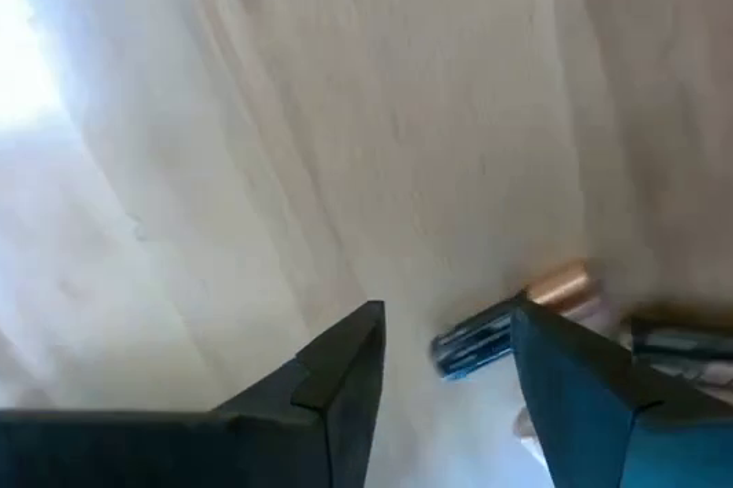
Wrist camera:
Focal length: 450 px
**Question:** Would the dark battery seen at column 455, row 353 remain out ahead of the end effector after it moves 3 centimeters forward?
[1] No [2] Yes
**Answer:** 1

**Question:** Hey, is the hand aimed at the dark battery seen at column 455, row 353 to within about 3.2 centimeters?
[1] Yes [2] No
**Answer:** 1

